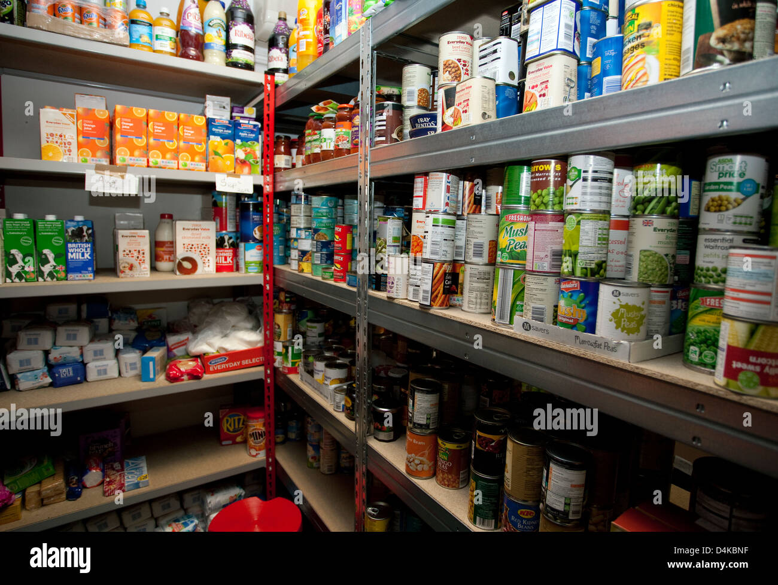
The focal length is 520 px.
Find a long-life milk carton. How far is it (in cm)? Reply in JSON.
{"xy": [79, 249], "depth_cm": 159.2}
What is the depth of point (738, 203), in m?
0.689
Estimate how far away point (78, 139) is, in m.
1.583
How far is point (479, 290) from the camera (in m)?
1.037
